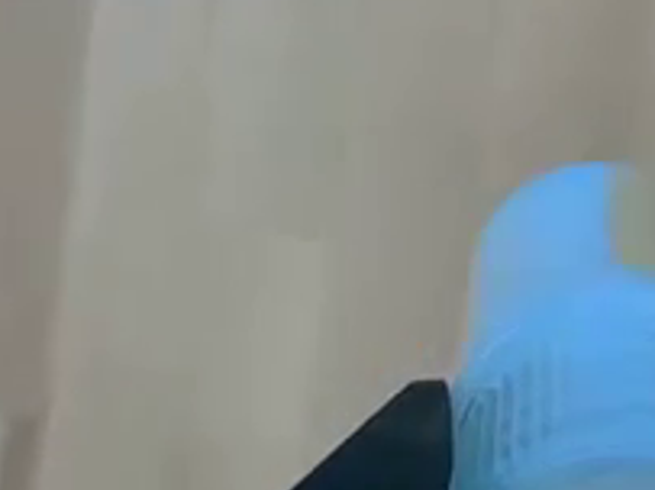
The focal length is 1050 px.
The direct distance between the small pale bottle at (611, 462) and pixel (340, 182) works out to 29.2 cm.
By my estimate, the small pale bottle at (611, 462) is 8.1 cm from the camera.
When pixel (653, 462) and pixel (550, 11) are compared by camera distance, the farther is pixel (550, 11).
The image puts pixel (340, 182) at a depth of 37.0 cm.
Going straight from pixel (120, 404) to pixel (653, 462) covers 33.7 cm.
